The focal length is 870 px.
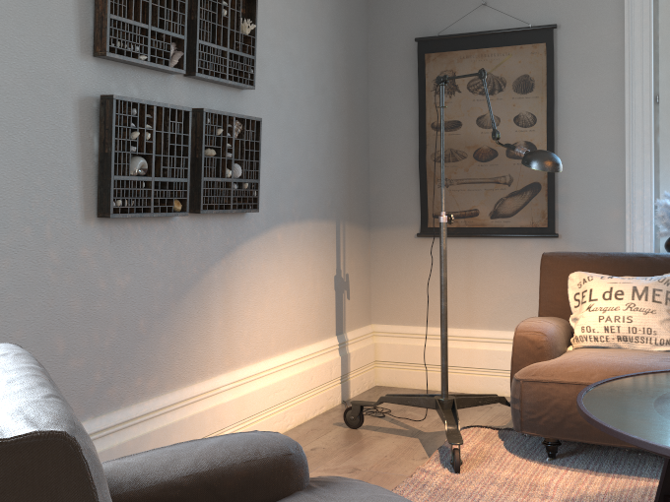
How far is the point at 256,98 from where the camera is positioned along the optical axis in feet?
12.8

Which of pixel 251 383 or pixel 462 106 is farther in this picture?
pixel 462 106

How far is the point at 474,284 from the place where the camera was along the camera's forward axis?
194 inches

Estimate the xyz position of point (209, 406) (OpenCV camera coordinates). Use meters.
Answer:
(-0.51, 0.63, 3.54)

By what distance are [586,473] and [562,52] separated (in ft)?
7.53

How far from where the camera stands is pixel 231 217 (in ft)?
12.2

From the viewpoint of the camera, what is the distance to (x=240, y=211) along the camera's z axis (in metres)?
3.69

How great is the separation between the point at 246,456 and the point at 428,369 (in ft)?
10.7

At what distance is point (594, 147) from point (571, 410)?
5.70 ft

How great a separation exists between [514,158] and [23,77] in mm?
2878

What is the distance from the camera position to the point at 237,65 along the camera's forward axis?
3.65 m

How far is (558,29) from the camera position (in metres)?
4.66

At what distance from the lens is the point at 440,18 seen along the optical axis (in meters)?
4.92

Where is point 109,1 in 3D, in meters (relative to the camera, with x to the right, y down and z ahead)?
(-0.75, -0.83, 2.87)

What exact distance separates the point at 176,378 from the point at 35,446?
7.70ft

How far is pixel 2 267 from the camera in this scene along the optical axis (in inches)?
101

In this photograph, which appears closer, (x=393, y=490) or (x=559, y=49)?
(x=393, y=490)

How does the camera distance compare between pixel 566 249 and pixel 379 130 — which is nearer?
pixel 566 249

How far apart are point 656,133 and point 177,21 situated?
2621 mm

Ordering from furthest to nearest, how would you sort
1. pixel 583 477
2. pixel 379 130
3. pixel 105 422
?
pixel 379 130
pixel 583 477
pixel 105 422

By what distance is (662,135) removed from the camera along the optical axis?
4.51 meters

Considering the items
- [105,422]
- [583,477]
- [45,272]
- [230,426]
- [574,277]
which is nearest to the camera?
[45,272]

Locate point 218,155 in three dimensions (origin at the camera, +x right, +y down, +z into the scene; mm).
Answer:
(-473, -390, 3519)
